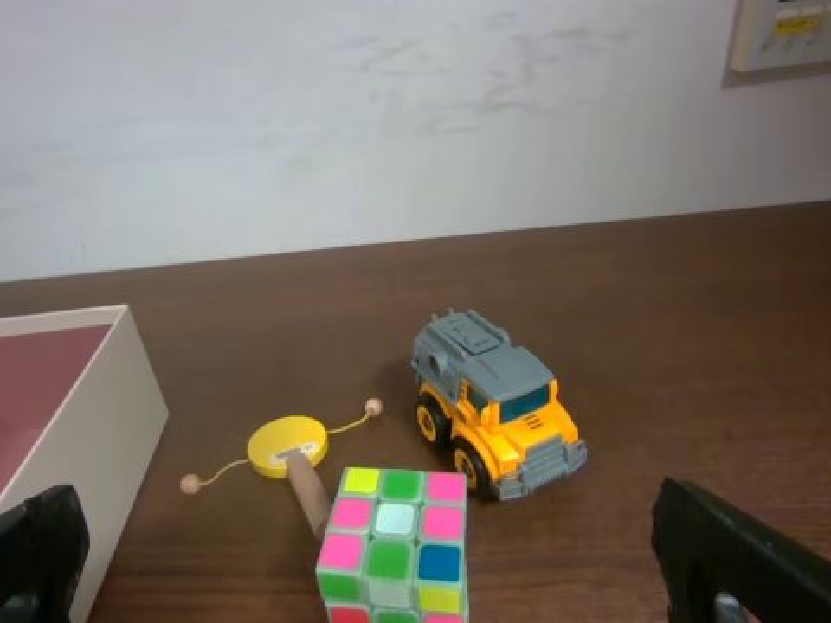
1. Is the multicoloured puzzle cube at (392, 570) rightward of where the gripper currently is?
yes
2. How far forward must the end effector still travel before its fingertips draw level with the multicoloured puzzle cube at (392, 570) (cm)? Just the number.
8
